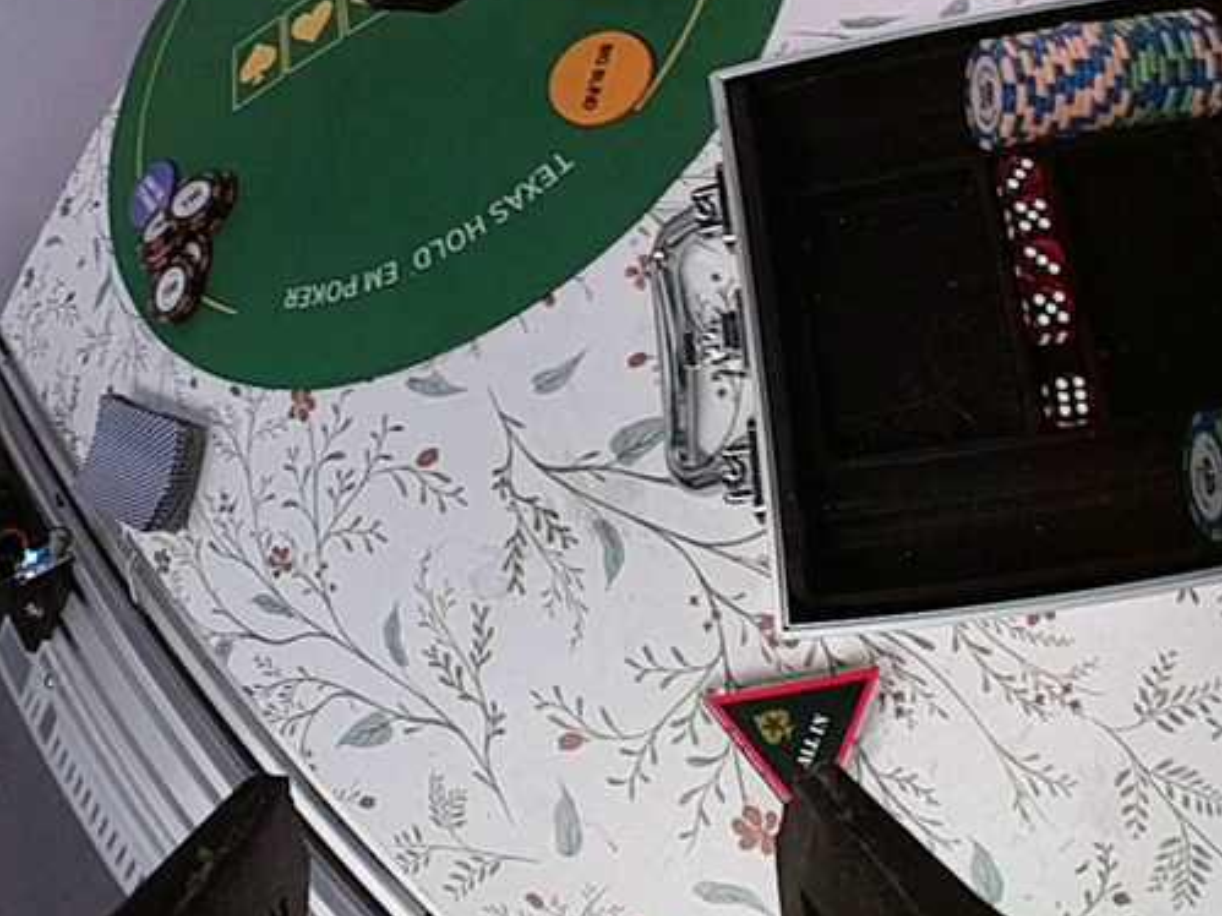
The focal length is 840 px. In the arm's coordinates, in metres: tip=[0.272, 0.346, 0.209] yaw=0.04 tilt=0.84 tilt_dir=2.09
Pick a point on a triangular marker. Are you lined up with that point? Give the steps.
Triangular marker: at (802, 723)
Going straight down, the gripper lands at: (802, 682)
Error right in the picture ~ -0.001 m
Error up in the picture ~ -0.014 m
Picture right, in the arm's axes = (cos(yaw), sin(yaw)) = (cos(0.04), sin(0.04)) = (0.999, 0.040)
Picture up, in the arm's axes = (-sin(yaw), cos(yaw)) = (-0.040, 0.999)
Move = error right * picture right + error up * picture up = -0.001 * (0.999, 0.040) + (-0.014) * (-0.040, 0.999) = (0.000, -0.014) m
Target = tip + move = (0.272, 0.346) + (0.000, -0.014) = (0.272, 0.332) m
Distance to move = sqrt(0.000**2 + (-0.014)**2) = 0.014 m
Lined up (within 0.02 m)? 0.014 < 0.02, so yes
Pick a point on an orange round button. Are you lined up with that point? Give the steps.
Orange round button: at (601, 84)
Going straight down, the gripper lands at: (802, 682)
Error right in the picture ~ -0.061 m
Error up in the picture ~ 0.250 m
Picture right, in the arm's axes = (cos(yaw), sin(yaw)) = (cos(0.04), sin(0.04)) = (0.999, 0.040)
Picture up, in the arm's axes = (-sin(yaw), cos(yaw)) = (-0.040, 0.999)
Move = error right * picture right + error up * picture up = -0.061 * (0.999, 0.040) + 0.250 * (-0.040, 0.999) = (-0.071, 0.247) m
Target = tip + move = (0.272, 0.346) + (-0.071, 0.247) = (0.201, 0.593) m
Distance to move = sqrt((-0.071)**2 + 0.247**2) = 0.257 m
Lined up (within 0.02 m)? 0.257 >= 0.02, so no
